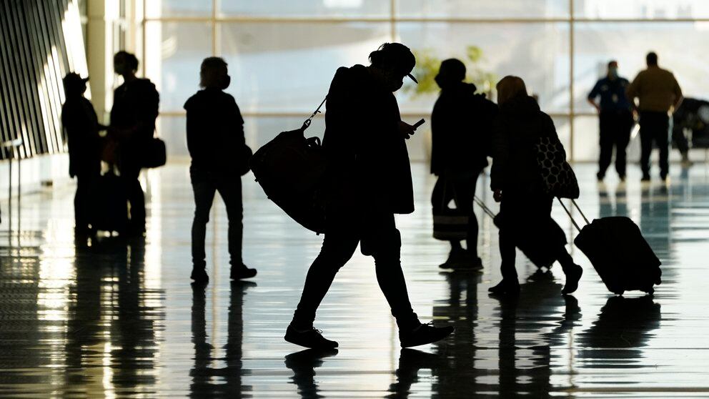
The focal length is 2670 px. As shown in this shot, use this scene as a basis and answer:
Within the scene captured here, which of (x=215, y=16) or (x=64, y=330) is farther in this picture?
(x=215, y=16)

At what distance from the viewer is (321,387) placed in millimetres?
9906

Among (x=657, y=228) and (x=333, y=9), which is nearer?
(x=657, y=228)

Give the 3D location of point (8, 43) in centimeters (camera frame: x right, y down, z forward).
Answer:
(-435, -196, 3366)

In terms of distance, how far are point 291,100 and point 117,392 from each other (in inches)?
1677

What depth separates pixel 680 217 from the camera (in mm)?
25766

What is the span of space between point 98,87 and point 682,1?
13.8m

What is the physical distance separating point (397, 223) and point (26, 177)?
957 cm

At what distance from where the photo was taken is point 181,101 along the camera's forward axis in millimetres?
52062

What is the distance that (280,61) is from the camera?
5247cm

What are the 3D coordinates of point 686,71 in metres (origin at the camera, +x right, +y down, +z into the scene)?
(6.55, -2.52, 52.75)

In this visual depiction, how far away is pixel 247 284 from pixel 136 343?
418 cm

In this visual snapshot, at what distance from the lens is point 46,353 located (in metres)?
11.3

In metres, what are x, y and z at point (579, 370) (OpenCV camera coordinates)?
(0.89, 0.67, 10.55)

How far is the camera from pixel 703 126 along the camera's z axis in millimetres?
46406

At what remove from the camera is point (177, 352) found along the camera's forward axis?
11.3m

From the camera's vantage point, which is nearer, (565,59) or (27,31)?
(27,31)

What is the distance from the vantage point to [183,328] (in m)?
12.6

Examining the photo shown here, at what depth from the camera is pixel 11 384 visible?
9969mm

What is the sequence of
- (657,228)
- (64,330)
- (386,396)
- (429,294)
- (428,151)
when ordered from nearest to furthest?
(386,396)
(64,330)
(429,294)
(657,228)
(428,151)

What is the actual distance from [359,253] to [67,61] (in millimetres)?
21423

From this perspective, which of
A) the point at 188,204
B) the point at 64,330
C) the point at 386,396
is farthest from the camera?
the point at 188,204

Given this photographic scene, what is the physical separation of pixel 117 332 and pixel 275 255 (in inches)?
276
